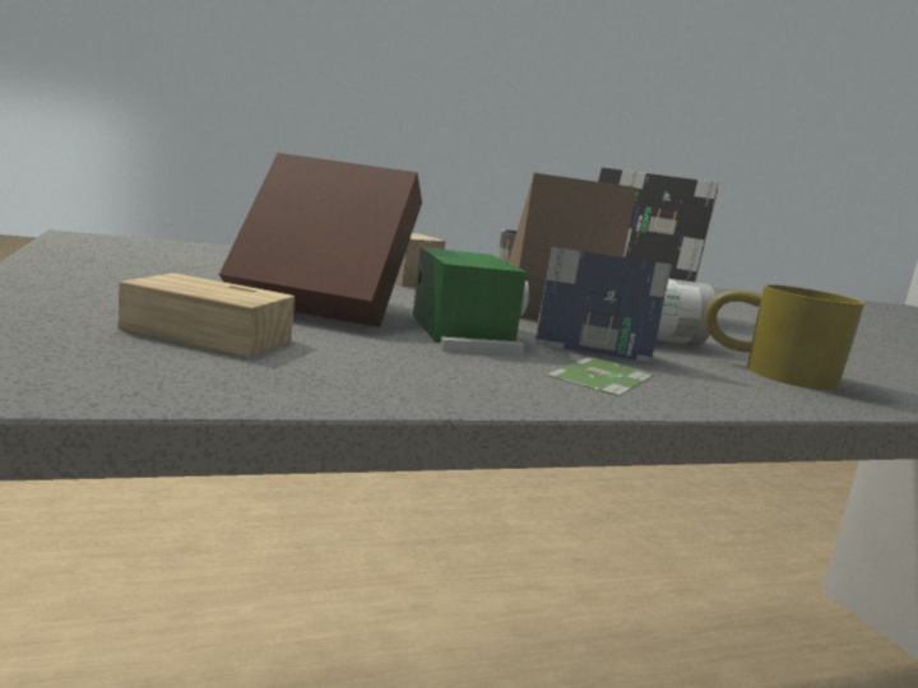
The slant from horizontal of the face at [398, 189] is 48°.
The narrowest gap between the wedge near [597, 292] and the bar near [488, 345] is 4.2 cm.
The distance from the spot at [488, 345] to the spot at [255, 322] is 17.6 cm.
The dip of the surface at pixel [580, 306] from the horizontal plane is 90°.
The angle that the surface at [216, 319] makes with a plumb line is 0°.
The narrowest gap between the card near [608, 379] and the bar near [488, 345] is 3.6 cm.
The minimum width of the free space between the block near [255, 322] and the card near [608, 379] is 18.4 cm.
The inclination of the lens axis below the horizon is 14°.
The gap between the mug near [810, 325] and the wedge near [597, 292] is 5.5 cm.
